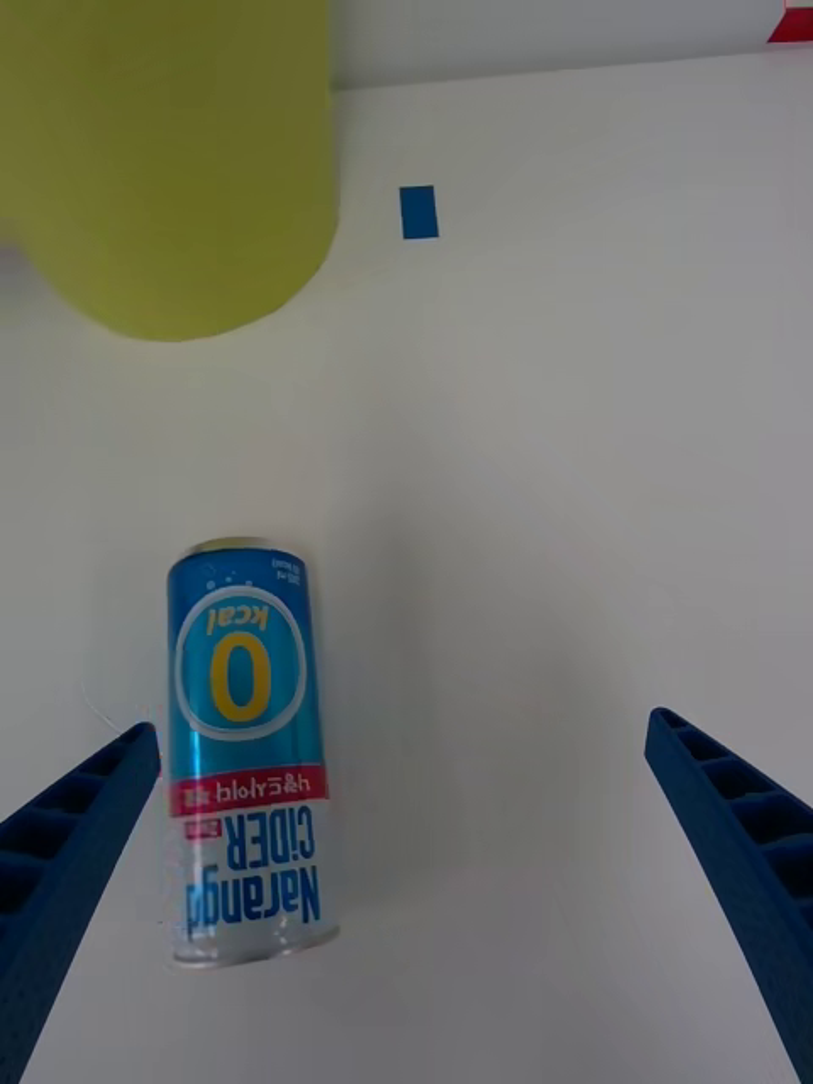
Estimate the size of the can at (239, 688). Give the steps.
Physical size ≈ 13.3 cm
Edge pixels: (231, 538), (256, 958)
Size in pixels = sqrt((256 - 231)^2 + (958 - 538)^2) = 421 px
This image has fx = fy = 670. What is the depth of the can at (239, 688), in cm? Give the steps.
Depth = focal length * physical size / size in pixels = 670 * 13.3 / 421 = 21.2 cm
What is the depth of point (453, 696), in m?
0.267
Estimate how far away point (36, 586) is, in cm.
28.6
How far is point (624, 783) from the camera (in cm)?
25.4
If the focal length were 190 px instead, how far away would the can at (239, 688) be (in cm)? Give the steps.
Depth = focal length * physical size / size in pixels = 190 * 13.3 / 421 = 6.0 cm
